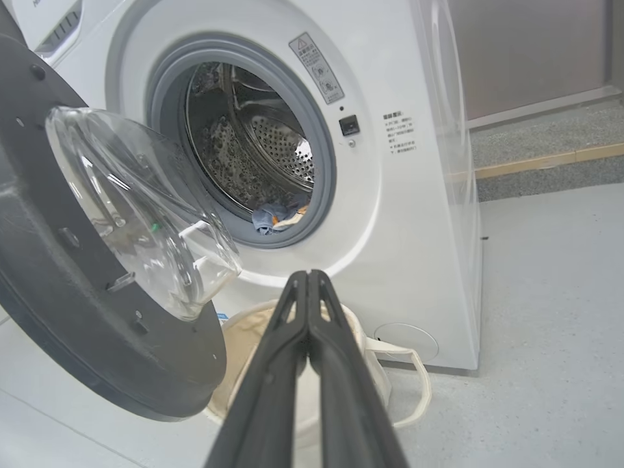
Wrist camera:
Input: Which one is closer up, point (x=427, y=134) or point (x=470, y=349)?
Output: Point (x=427, y=134) is nearer the lens.
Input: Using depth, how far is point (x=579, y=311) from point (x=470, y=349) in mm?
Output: They're about 271mm apart.
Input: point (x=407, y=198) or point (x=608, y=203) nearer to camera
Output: Point (x=407, y=198) is nearer the lens.
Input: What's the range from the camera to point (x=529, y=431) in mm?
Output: 471mm from the camera.
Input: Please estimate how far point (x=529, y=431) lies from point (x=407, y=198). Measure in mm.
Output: I get 402mm.
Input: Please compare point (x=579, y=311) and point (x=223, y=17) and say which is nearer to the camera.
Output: It looks like point (x=223, y=17) is nearer.
